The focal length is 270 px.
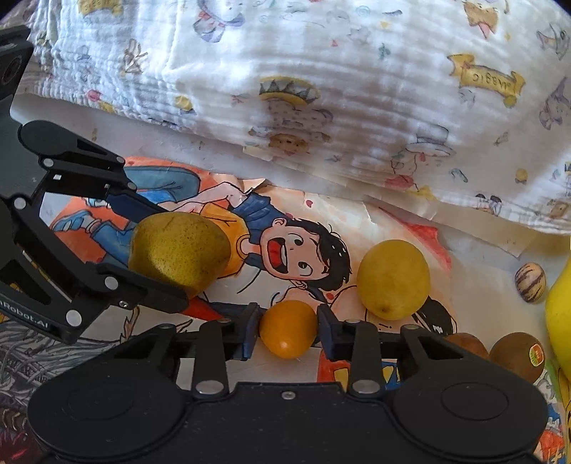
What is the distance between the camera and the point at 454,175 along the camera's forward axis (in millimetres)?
193

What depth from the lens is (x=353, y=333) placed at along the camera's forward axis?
103 mm

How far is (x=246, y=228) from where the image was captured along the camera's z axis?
0.726 feet

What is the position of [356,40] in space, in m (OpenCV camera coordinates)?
(0.040, -0.119, 0.117)

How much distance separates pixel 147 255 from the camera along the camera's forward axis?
0.429ft

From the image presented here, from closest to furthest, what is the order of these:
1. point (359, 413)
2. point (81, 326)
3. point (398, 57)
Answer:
point (359, 413) < point (81, 326) < point (398, 57)

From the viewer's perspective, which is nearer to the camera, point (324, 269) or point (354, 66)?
point (354, 66)

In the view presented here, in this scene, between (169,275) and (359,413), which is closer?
(359,413)

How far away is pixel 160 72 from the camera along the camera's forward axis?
0.146 meters

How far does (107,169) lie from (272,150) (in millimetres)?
124

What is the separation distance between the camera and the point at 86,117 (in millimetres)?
221

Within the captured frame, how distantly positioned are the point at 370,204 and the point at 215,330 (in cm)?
21.3

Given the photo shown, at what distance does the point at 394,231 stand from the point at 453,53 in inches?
6.80

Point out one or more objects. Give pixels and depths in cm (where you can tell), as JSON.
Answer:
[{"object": "yellow lemon", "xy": [393, 278], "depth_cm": 16.4}, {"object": "striped small melon", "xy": [530, 282]}]

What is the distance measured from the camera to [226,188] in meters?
0.248

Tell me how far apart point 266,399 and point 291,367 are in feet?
0.329

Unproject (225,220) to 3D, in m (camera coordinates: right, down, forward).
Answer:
(-0.054, -0.022, 0.222)

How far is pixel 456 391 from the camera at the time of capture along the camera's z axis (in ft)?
0.152
